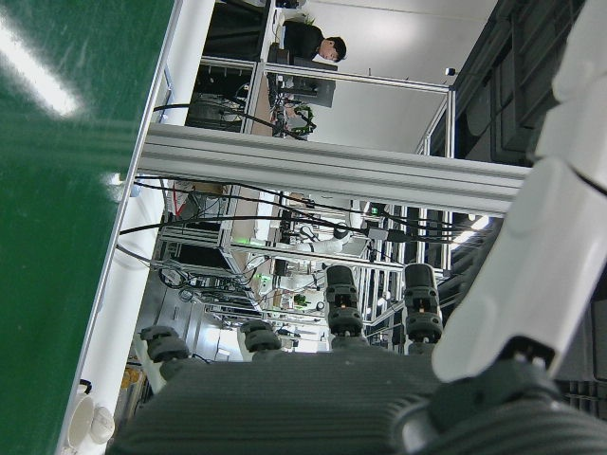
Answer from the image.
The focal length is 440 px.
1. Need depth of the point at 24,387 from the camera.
270 mm.
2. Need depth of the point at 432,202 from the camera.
535 mm.
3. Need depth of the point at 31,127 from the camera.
243 mm.
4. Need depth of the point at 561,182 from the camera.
157 mm.
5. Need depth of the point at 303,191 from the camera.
534 mm.
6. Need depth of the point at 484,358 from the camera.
158 mm.
